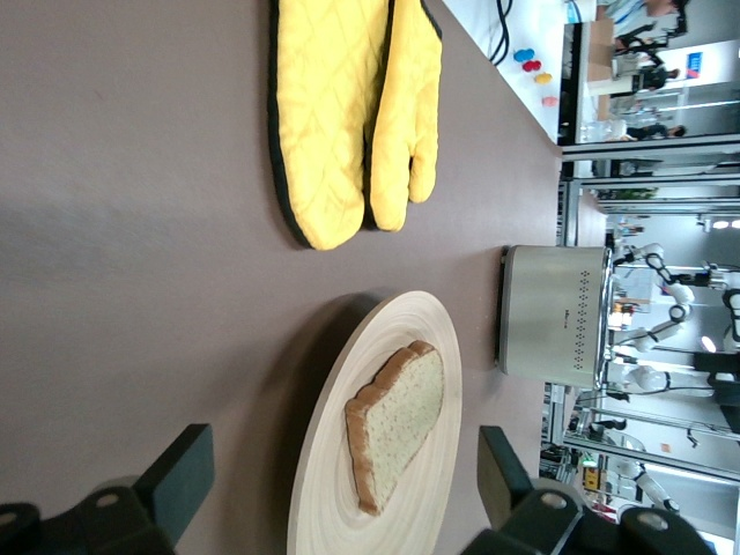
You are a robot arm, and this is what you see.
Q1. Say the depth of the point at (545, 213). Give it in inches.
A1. It's about 47.7 in away.

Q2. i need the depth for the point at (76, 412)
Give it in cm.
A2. The point at (76, 412) sits about 19.3 cm away.

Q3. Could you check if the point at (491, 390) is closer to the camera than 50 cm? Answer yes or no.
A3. No

